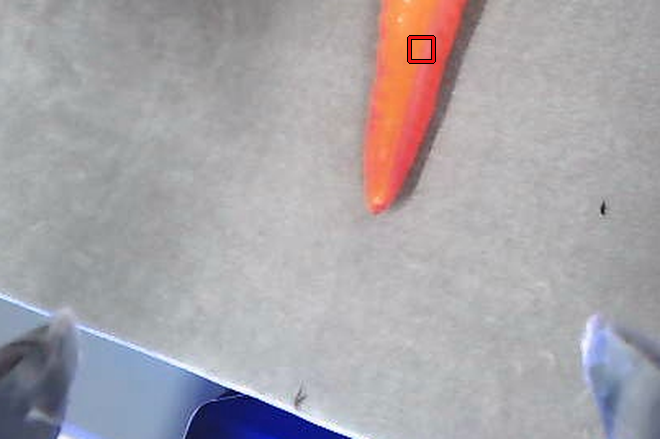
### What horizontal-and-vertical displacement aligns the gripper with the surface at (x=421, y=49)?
Move the gripper 39 mm to the right and 12 mm up.

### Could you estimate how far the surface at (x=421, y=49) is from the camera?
Approximately 338 mm.

